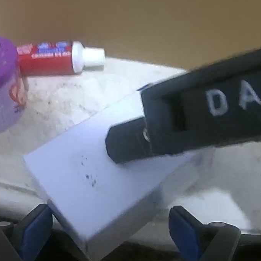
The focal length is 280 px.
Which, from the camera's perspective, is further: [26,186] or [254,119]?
[26,186]

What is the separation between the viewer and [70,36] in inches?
9.67

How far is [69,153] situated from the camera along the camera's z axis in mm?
131

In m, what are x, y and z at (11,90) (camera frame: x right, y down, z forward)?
(-0.083, -0.029, 0.184)

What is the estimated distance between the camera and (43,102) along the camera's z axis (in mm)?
221

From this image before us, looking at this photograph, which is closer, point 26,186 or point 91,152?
point 91,152

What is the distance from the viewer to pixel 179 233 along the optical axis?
11.9cm

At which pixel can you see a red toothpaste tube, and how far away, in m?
[56, 58], 0.227 m

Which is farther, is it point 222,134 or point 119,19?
point 119,19

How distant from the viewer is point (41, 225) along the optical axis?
0.116 m

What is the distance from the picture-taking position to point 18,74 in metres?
0.191

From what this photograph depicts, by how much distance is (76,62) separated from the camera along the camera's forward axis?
23.0 cm

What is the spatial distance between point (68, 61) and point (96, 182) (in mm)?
138

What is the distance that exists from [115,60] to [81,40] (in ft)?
0.120

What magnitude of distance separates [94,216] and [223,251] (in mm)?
57

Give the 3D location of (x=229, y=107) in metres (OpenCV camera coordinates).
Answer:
(0.028, -0.007, 0.077)

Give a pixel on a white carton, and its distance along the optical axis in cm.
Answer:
(99, 182), 12.4 cm

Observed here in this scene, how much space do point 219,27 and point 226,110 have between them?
0.144 metres

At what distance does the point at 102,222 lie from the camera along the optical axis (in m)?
0.114
